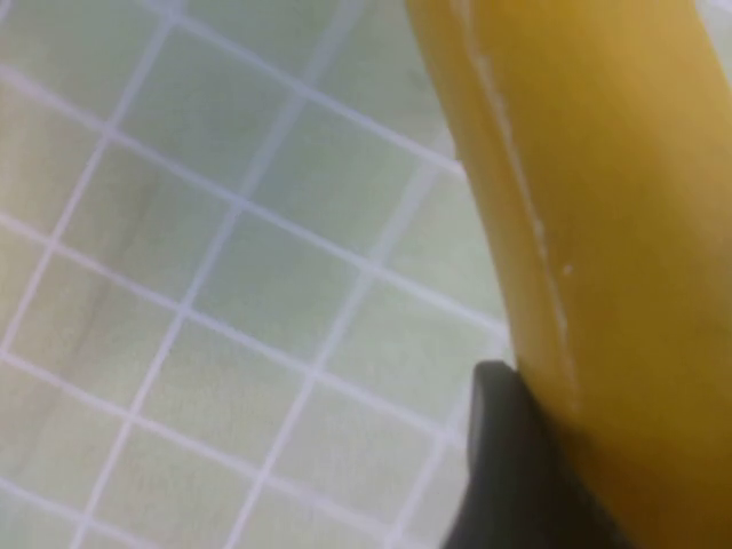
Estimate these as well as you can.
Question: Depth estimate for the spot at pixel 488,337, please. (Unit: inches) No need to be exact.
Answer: Estimated at 9 in.

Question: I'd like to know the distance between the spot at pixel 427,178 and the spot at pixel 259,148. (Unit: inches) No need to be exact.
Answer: Straight line: 2 in.

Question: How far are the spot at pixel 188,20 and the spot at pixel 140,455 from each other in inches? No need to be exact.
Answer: Estimated: 6 in.

